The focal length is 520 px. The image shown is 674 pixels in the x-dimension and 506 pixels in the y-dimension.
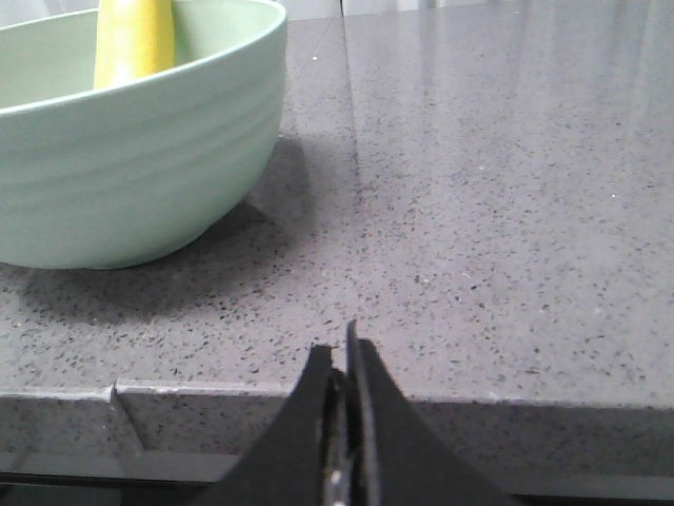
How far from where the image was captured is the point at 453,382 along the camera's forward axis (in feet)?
0.582

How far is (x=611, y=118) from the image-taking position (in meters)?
0.337

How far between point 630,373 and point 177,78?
0.180 meters

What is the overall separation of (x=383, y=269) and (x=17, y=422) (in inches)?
6.28

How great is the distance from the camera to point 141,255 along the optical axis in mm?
233

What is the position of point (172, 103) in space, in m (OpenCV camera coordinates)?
(-0.056, -0.047, 0.181)

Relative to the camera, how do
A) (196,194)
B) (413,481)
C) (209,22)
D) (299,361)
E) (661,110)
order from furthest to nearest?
(661,110) → (209,22) → (196,194) → (299,361) → (413,481)

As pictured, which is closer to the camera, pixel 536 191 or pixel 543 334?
pixel 543 334

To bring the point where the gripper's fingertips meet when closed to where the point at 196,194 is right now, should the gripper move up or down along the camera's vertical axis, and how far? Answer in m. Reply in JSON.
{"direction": "up", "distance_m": 0.051}

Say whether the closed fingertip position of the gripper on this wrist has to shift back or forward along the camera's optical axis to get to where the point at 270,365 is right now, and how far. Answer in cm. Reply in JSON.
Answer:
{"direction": "forward", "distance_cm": 7.6}

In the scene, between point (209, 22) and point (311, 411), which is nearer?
point (311, 411)

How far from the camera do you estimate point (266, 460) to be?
0.071 meters

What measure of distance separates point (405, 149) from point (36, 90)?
22.8cm

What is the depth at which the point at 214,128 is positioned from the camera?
0.201 meters

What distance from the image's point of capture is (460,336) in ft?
0.636

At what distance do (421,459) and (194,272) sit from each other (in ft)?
0.636

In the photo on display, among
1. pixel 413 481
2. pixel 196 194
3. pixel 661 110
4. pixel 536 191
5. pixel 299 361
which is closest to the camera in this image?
pixel 413 481

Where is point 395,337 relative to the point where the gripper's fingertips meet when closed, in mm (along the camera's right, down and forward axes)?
(21, 5, 81)

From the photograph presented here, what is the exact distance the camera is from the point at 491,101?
1.266ft

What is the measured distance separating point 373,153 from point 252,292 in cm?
14.6

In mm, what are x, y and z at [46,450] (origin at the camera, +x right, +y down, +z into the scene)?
(-116, 84, 211)

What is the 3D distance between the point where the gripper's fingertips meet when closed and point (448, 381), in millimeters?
73

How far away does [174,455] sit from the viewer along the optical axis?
0.206 meters

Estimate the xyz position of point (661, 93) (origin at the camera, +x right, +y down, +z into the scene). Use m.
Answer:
(0.227, -0.102, 0.362)

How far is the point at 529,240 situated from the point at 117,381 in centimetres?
18.3

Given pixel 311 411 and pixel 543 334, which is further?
pixel 543 334

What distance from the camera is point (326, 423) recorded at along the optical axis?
0.265 feet
